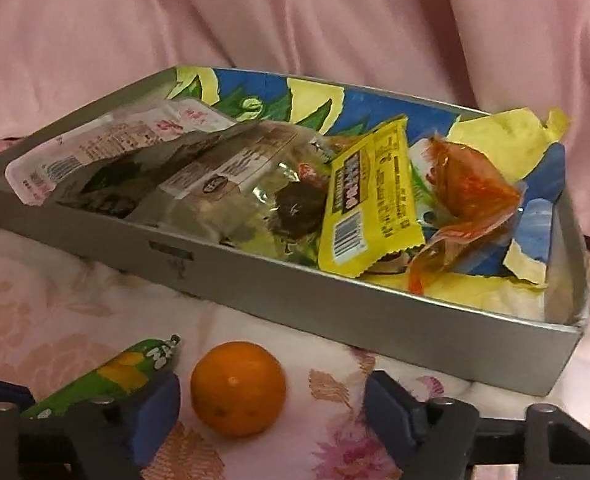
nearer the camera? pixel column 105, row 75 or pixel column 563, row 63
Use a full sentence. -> Comparing pixel column 105, row 75 and pixel column 563, row 63, the smaller distance from the camera belongs to pixel column 563, row 63.
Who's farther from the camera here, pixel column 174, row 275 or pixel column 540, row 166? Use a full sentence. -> Given pixel column 174, row 275 and pixel column 540, row 166, the farther one from the lens is pixel column 540, row 166.
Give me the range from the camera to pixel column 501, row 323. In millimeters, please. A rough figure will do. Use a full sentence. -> Along the camera's viewing axis, pixel column 501, row 323 is 147 millimetres out.
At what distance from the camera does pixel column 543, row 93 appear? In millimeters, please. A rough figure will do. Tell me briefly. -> The depth of pixel column 543, row 93 is 319 millimetres.
